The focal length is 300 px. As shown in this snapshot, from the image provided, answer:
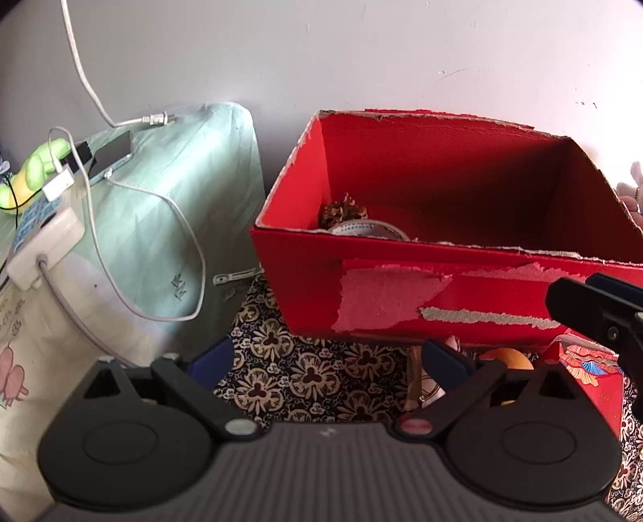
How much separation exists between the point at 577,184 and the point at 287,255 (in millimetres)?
307

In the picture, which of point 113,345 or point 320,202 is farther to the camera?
point 320,202

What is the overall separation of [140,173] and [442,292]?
12.64 inches

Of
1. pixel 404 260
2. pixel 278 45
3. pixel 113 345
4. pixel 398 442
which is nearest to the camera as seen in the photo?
pixel 398 442

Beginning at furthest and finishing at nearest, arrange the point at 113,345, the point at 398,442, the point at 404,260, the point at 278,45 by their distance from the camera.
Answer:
the point at 278,45
the point at 113,345
the point at 404,260
the point at 398,442

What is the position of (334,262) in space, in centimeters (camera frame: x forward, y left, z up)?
(18.1, -0.3, 0.5)

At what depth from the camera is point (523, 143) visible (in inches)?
10.33

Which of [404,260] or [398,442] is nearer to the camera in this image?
[398,442]

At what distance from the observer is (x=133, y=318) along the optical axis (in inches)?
10.27

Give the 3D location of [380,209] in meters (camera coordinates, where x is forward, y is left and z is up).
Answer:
(0.371, -0.063, 0.075)

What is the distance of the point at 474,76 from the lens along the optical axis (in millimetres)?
306

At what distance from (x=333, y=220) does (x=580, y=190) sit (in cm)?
27.9

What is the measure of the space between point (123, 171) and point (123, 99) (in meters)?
0.303

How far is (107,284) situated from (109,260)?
0.022 meters

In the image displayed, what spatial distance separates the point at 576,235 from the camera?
0.783 feet

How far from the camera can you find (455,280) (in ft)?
0.560

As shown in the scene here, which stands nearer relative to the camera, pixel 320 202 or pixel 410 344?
pixel 410 344

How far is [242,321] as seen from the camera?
11.29 inches

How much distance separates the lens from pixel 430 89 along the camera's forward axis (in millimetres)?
341

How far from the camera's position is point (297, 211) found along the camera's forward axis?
0.258 meters

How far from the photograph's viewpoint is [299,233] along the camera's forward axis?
170 mm

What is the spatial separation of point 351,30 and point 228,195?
0.281 m

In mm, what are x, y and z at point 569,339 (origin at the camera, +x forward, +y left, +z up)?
(188, -200, -59)
